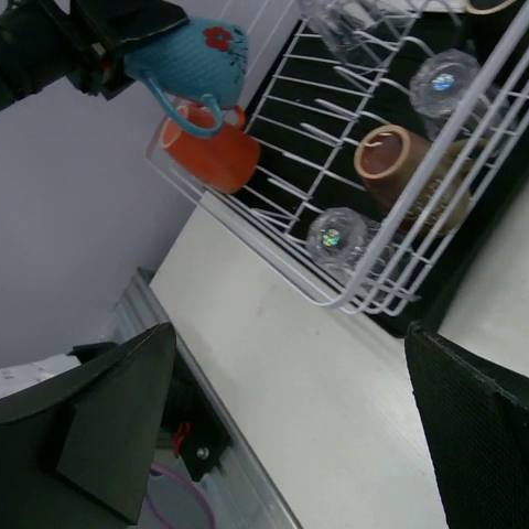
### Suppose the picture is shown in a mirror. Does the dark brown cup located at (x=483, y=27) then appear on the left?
yes

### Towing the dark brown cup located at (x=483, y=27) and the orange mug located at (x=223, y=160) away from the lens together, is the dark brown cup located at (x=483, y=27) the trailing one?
yes

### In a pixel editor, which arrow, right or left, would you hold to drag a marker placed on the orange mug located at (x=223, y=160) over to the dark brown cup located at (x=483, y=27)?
right

